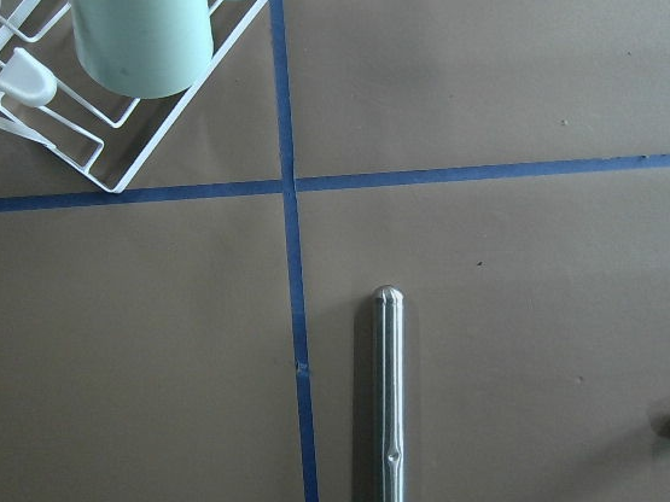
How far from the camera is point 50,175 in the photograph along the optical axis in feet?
1.288

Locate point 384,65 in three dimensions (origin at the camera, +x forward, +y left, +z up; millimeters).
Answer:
(407, -36, 134)

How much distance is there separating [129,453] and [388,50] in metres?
0.345

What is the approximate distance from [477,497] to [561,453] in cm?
7.1

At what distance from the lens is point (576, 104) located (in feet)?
1.366

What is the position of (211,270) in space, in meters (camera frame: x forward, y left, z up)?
(0.402, 0.089, -0.014)

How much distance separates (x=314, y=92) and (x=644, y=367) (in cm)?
31.8

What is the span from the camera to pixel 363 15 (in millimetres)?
405

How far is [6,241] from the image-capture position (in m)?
0.392

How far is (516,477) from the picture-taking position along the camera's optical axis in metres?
0.420

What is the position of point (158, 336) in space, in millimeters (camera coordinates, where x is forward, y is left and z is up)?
(401, 126, -61)

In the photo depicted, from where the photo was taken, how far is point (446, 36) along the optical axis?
40.9 cm

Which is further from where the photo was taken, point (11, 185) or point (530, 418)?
point (530, 418)

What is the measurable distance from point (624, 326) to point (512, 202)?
126 millimetres

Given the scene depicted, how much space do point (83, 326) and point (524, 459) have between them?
1.101 feet

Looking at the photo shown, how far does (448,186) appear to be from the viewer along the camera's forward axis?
0.412 m

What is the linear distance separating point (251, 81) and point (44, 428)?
290 mm

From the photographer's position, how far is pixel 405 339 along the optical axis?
0.413m

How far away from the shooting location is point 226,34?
396 millimetres
